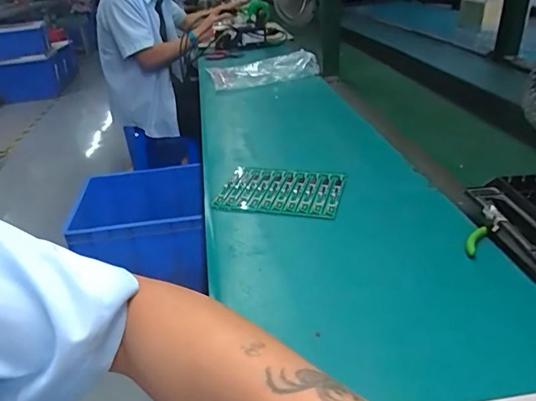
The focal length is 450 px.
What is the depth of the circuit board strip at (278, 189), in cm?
61.7
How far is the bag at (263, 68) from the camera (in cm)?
118.4
